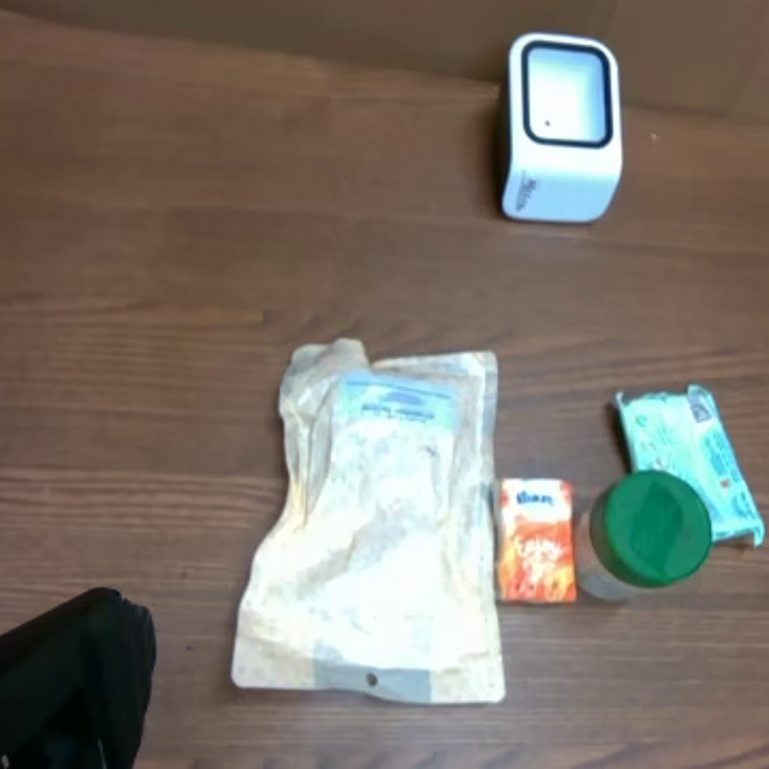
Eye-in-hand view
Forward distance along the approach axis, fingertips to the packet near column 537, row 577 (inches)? roughly 10 in
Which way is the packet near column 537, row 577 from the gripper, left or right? right
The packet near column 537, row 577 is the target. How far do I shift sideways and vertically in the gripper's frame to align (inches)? right 2 in and down 9 in
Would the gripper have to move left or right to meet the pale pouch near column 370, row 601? left
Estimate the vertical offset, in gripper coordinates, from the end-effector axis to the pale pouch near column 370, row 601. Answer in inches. down 9 in
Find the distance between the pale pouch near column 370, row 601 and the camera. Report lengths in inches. roughly 16 in
